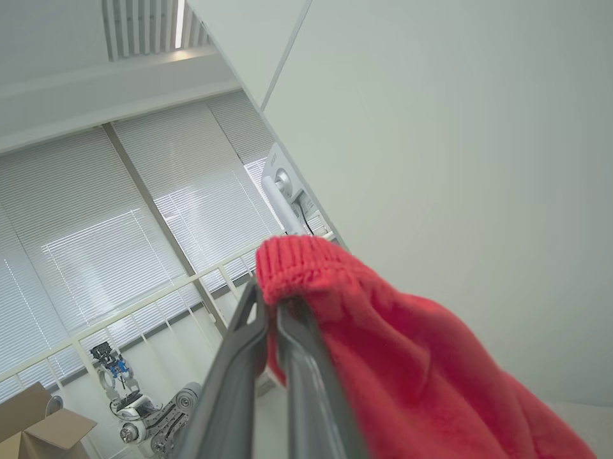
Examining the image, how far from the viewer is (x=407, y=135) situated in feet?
2.02

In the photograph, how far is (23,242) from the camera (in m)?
1.44

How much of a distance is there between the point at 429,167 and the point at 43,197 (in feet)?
6.24

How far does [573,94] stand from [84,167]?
80.87 inches

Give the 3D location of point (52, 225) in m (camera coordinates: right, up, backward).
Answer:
(-1.357, 0.025, -1.530)

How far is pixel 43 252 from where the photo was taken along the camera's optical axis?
1.46m

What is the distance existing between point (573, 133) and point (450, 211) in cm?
20.2

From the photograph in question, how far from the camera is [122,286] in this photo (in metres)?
1.55

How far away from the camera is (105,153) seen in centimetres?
176.4

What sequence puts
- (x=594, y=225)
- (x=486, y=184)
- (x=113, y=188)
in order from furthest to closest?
(x=113, y=188)
(x=486, y=184)
(x=594, y=225)

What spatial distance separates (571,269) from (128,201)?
6.202 ft

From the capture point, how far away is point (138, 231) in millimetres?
1691

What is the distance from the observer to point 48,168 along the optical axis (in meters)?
1.61

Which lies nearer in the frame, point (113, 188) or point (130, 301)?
point (130, 301)

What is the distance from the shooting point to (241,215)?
1987 millimetres

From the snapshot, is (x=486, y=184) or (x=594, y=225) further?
(x=486, y=184)

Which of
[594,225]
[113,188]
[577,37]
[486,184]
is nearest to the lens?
[577,37]

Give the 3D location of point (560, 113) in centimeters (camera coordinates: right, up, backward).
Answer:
(32.8, 15.0, -44.7)

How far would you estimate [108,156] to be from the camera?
1768mm

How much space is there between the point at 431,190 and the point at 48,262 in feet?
5.82

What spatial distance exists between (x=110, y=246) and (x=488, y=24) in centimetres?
177.5

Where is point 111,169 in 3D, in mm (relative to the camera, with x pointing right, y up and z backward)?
(-1141, 358, -1751)

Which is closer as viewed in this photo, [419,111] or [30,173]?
[419,111]
